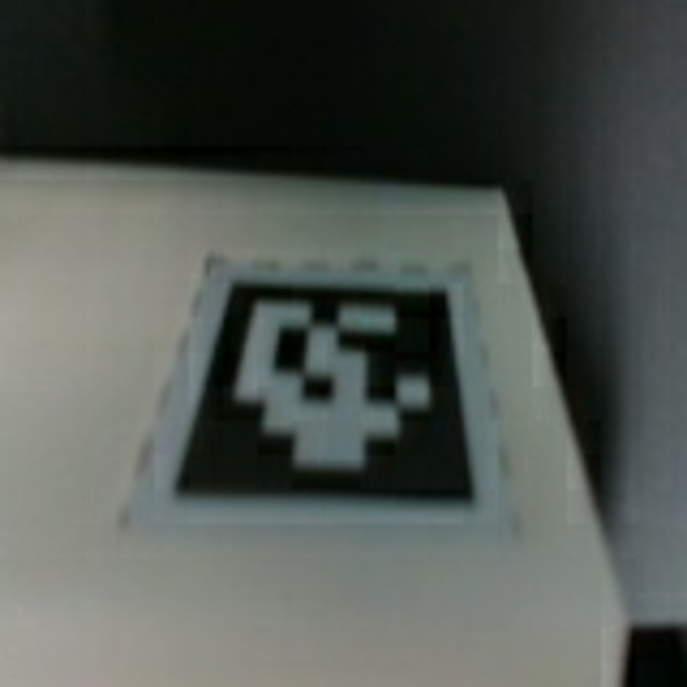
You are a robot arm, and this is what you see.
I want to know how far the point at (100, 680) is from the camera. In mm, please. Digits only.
40
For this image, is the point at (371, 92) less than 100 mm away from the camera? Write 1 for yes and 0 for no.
1
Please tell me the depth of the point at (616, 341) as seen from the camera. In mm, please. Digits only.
81
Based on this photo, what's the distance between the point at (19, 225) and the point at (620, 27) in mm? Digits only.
63
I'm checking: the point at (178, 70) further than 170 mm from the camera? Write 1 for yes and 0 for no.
0
